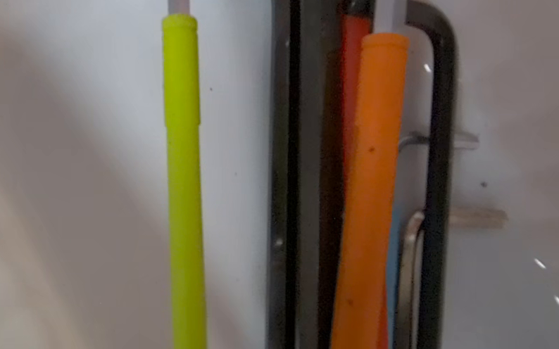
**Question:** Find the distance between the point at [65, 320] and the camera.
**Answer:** about 134 mm

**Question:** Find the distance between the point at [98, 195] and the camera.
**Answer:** about 138 mm

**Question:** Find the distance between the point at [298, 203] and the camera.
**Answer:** about 142 mm

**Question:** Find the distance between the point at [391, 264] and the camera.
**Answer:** about 154 mm

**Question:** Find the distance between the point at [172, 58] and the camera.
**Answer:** about 93 mm

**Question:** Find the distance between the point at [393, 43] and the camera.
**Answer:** about 131 mm

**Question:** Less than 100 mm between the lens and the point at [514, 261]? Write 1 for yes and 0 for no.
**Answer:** 0

